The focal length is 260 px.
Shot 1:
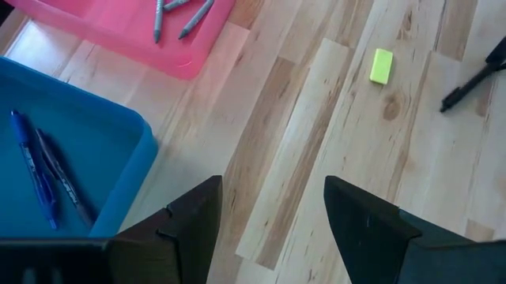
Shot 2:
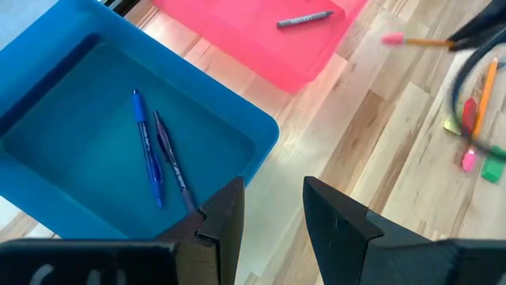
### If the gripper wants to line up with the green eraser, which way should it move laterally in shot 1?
Right

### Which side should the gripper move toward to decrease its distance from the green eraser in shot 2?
Right

